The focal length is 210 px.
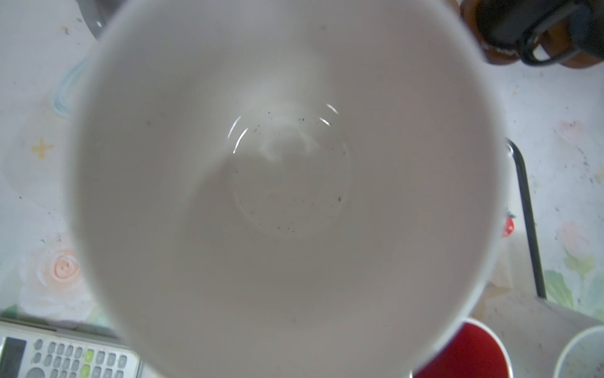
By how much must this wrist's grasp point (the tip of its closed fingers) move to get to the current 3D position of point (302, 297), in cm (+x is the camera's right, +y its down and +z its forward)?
(0.4, -0.8, -1.0)

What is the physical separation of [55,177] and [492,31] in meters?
0.551

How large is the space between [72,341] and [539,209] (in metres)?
0.555

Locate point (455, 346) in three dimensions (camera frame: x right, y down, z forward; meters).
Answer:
(0.160, 0.152, 0.211)

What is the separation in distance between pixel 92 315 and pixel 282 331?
0.292m

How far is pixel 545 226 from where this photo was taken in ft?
0.872

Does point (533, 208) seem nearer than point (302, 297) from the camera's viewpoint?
No

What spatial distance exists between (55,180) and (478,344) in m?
0.465

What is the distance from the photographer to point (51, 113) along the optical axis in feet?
0.837

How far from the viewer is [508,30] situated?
25.0 centimetres

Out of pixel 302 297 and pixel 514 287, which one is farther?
pixel 514 287

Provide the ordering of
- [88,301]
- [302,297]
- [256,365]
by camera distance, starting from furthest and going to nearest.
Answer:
[88,301] > [302,297] > [256,365]

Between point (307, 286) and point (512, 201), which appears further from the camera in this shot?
point (512, 201)

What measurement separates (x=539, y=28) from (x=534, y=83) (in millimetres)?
73

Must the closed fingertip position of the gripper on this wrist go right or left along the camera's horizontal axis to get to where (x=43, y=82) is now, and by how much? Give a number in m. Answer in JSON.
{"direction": "left", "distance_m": 0.305}

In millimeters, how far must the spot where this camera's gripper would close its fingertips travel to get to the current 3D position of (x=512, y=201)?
312

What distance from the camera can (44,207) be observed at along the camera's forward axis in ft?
0.804

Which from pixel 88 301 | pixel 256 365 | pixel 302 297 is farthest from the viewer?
pixel 88 301

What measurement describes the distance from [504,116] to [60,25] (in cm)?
57.7

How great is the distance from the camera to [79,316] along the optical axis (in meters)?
0.236

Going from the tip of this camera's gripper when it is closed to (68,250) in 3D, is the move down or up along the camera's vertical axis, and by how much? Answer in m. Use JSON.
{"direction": "down", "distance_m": 0.023}

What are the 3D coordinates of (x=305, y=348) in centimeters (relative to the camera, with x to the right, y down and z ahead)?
(0.3, 4.6, 6.3)

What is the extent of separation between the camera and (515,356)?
0.180 m

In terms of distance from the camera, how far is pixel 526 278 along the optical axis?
0.249m

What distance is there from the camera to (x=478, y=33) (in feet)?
0.895

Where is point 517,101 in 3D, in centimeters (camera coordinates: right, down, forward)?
(29.4, -9.9, 27.9)

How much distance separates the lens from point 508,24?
24.6 centimetres
